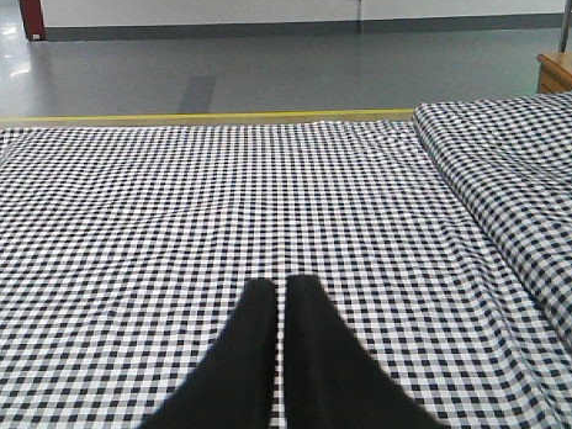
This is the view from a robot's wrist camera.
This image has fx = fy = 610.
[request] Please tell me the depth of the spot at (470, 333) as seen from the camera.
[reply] 79.6 cm
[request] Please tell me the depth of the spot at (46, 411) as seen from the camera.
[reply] 69.7 cm
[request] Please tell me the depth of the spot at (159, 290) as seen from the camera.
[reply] 88.9 cm
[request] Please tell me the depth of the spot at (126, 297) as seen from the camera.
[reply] 87.5 cm
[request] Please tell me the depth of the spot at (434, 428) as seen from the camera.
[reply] 7.2 cm
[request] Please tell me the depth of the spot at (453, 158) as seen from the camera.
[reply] 118.0 cm
